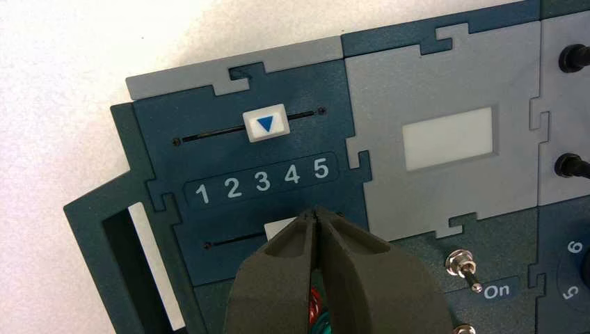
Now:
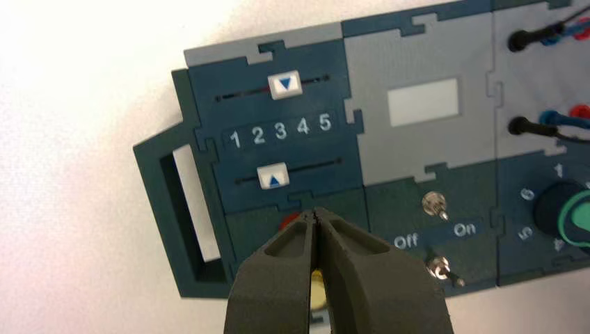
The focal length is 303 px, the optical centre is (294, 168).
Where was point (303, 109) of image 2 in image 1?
[292, 153]
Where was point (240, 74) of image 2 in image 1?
[205, 108]
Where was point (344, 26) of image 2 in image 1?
[345, 41]
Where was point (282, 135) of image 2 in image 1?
[265, 186]
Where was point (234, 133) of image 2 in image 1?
[201, 186]
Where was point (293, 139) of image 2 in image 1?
[280, 191]
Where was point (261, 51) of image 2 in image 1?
[233, 77]
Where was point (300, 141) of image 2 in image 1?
[288, 193]
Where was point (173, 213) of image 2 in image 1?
[124, 288]
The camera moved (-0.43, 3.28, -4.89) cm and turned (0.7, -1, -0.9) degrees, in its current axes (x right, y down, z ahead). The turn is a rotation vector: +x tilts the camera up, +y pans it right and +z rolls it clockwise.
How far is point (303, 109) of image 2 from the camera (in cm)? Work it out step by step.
Same point in image 1: (292, 153)
Lens distortion: small
Without the rotation = (292, 153) rotated by (-0.7, 1, 0.9) degrees = (297, 157)
Disparity in y = 157 − 109 = 48 px
Pixels from centre = 157 − 168 = -11 px
Depth = (focal length × move down − pixels from centre × move ahead) / disparity = (303 × 3.28 − (-11) × (-4.89)) / 48 = (993.84 − 53.79) / 48 = 940.05 / 48 = 19.6 cm
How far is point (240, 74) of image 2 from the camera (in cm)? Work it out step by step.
Same point in image 1: (205, 108)
Lens distortion: small
Without the rotation = (205, 108) rotated by (-0.7, 1, 0.9) degrees = (212, 111)
Disparity in y = 111 − 74 = 37 px
Pixels from centre = 111 − 168 = -57 px
Depth = (focal length × move down − pixels from centre × move ahead) / disparity = (303 × 3.28 − (-57) × (-4.89)) / 37 = (993.84 − 278.73) / 37 = 715.11 / 37 = 19.3 cm
